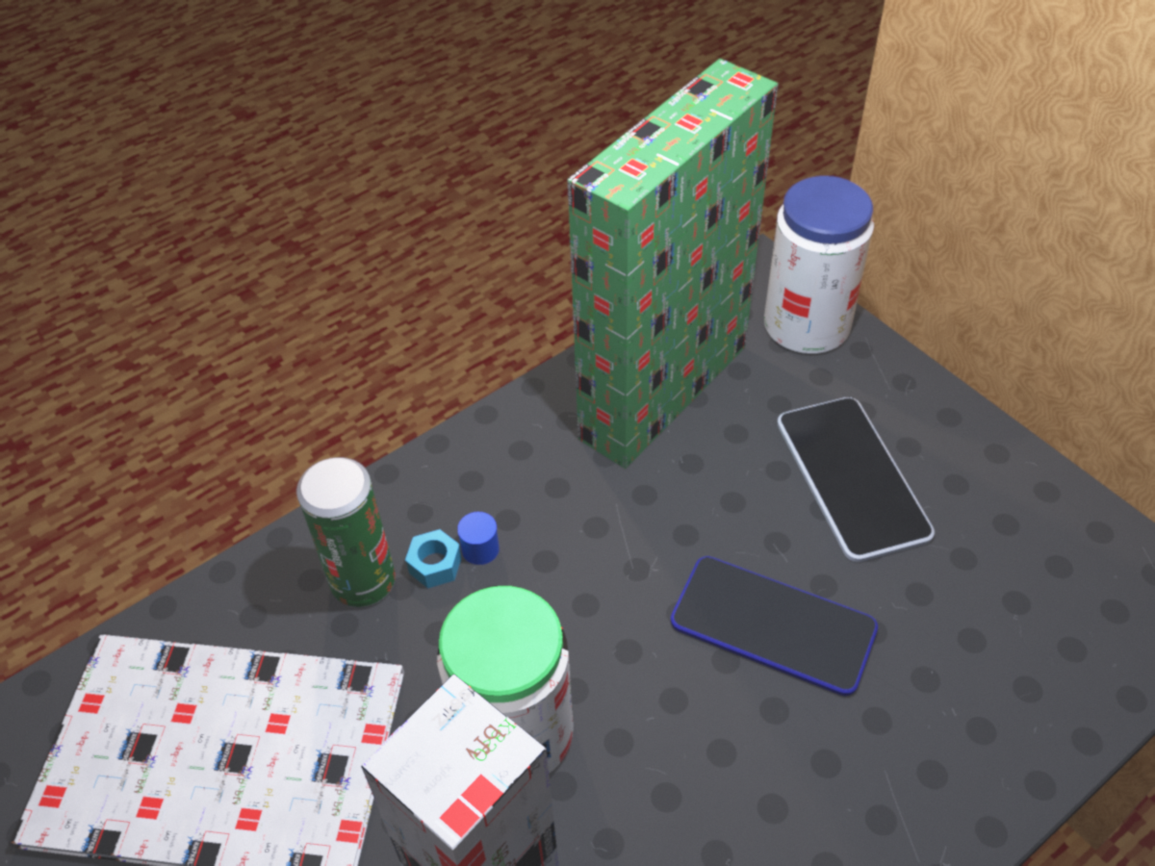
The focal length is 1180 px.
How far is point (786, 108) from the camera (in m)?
2.582
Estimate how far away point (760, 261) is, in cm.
118.1
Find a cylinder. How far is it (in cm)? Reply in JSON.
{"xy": [478, 538], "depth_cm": 94.1}
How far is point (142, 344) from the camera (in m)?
2.178
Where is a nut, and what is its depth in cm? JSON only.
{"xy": [428, 547], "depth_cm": 96.2}
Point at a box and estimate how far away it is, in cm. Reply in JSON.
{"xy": [667, 256], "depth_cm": 87.8}
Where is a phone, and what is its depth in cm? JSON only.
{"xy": [855, 479], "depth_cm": 99.7}
